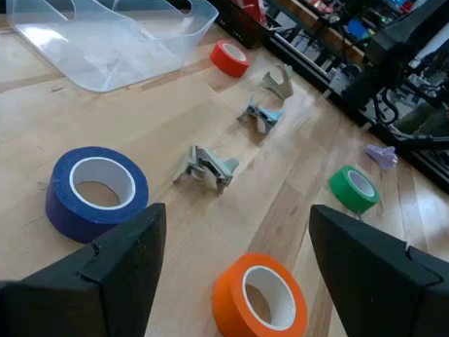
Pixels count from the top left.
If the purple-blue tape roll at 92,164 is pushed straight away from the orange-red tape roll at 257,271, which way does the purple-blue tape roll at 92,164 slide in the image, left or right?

left

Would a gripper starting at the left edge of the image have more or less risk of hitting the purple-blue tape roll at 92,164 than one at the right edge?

more

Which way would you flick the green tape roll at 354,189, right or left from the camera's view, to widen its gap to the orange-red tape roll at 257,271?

right

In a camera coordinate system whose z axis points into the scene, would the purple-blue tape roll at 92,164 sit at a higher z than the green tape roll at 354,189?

no

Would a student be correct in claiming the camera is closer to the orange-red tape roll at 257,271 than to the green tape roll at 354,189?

yes

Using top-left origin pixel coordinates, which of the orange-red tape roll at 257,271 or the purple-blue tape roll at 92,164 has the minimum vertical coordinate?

the purple-blue tape roll

